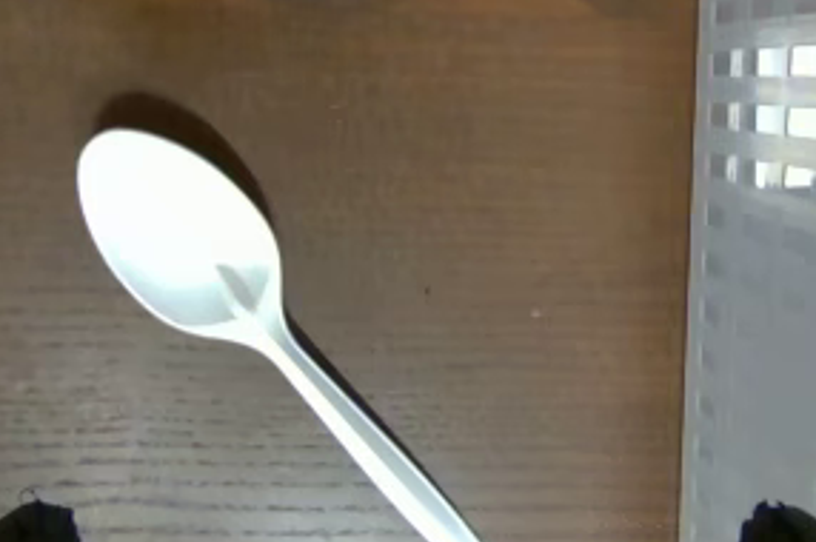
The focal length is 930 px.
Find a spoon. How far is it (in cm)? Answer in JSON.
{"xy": [181, 229], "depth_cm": 23.5}
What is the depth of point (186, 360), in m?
0.250
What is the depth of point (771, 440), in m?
0.227
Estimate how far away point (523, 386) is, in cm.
26.8
